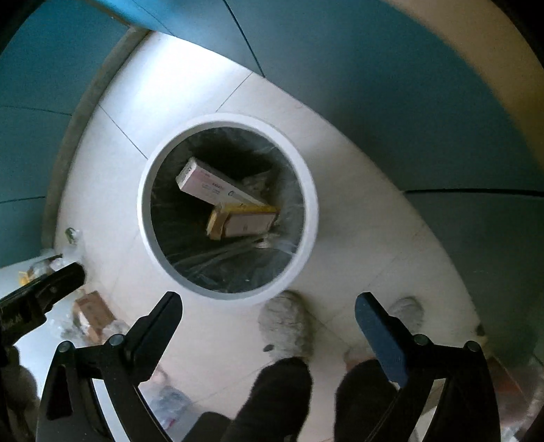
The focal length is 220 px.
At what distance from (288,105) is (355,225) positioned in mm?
287

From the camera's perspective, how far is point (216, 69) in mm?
426

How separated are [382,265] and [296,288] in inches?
7.71

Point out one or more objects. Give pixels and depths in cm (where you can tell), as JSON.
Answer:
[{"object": "brown cardboard box", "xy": [93, 312], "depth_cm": 56.1}, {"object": "pink-white carton", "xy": [214, 187]}, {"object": "gold-edged box", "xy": [245, 221]}]

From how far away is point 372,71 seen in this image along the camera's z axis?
5.21 inches

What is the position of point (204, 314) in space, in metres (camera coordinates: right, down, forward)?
(-0.168, 0.233, 0.484)

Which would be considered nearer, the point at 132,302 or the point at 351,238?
the point at 351,238

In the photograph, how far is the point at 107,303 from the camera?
0.601m

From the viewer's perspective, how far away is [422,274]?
403 mm

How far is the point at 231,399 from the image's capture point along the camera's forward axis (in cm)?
52.2

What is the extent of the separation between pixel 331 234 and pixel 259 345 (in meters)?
0.317

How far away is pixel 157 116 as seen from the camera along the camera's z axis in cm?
46.8

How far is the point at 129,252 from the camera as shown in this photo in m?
0.541

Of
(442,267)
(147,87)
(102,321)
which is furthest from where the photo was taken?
(102,321)

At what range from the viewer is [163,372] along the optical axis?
1.815 ft

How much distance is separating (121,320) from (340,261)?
2.551ft

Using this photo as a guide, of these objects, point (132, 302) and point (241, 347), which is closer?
point (241, 347)

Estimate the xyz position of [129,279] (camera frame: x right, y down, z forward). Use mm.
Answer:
(-449, 178, 556)
